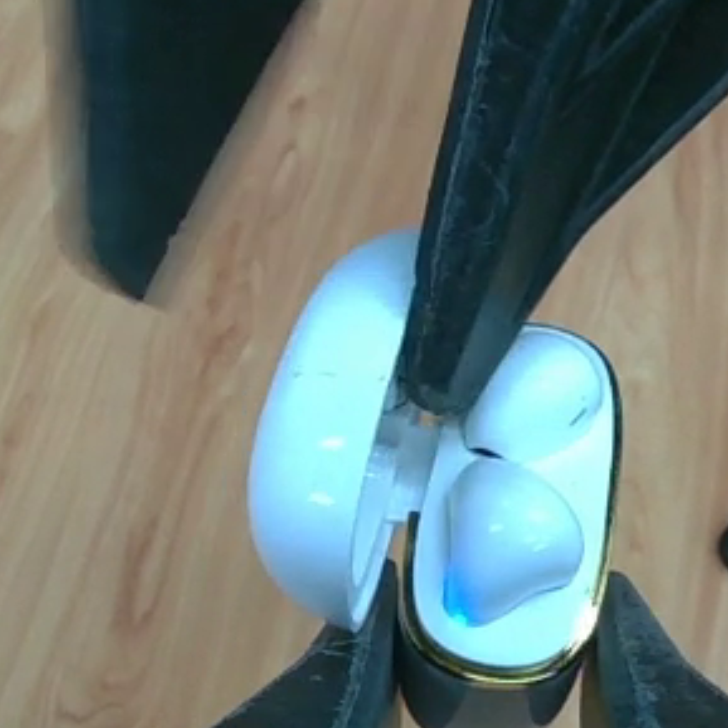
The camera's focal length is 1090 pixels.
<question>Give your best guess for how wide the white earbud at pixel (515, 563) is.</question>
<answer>1.4 centimetres</answer>
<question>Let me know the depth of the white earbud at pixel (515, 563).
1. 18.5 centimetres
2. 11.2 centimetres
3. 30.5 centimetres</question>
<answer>2.</answer>
